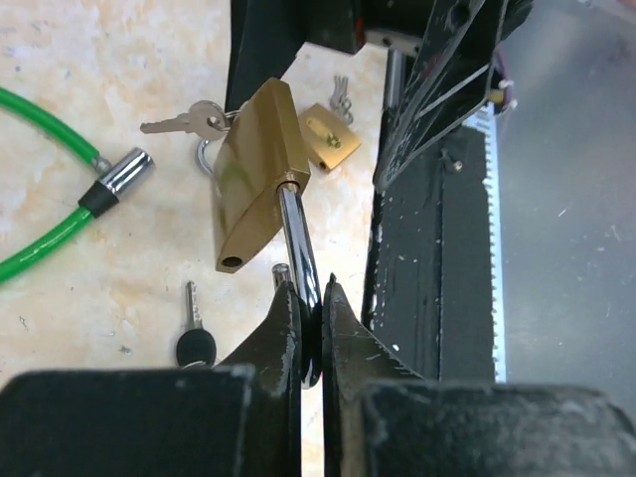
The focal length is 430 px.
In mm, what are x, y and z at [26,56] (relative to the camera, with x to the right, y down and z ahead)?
(-230, -143, 333)

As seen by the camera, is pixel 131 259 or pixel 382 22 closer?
pixel 382 22

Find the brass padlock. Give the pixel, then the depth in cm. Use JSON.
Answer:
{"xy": [259, 174], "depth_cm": 15.8}

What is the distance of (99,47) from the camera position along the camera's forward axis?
35.6 cm

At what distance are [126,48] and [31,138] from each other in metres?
0.115

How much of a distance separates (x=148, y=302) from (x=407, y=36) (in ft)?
0.777

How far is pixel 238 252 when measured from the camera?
17.6cm

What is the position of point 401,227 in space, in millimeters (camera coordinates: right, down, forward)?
(76, -10, 388)

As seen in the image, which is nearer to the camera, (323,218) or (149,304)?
(149,304)

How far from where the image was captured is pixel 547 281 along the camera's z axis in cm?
41.7

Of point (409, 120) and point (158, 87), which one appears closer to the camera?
point (409, 120)

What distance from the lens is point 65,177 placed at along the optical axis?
0.309 metres

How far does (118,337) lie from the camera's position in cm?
28.4

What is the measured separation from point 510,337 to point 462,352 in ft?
0.178

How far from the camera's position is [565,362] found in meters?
0.390

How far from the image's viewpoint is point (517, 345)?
379 millimetres

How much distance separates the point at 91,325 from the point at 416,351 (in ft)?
0.794

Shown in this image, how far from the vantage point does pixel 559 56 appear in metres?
0.568
